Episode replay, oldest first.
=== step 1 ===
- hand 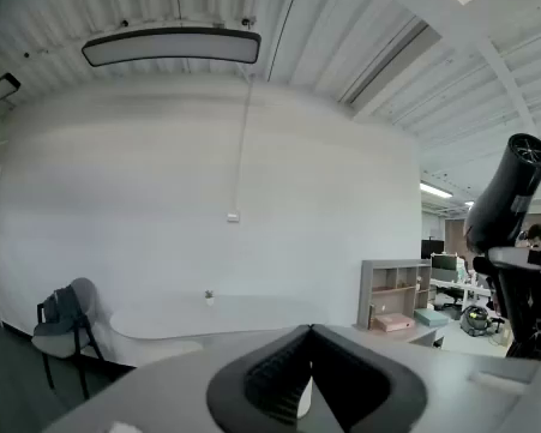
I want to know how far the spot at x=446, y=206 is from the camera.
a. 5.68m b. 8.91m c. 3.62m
c
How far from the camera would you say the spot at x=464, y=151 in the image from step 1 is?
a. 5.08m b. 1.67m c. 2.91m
b
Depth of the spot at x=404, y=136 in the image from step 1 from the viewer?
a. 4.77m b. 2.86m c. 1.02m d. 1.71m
d
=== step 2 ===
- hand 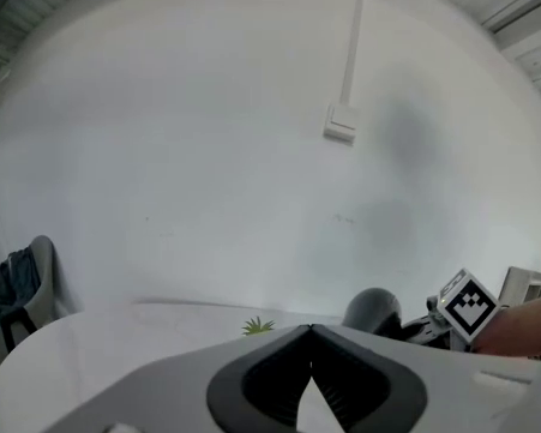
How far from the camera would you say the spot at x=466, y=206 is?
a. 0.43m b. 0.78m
a
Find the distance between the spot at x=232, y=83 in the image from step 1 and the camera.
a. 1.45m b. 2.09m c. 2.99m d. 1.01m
a
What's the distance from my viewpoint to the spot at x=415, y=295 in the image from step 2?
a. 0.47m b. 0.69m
a
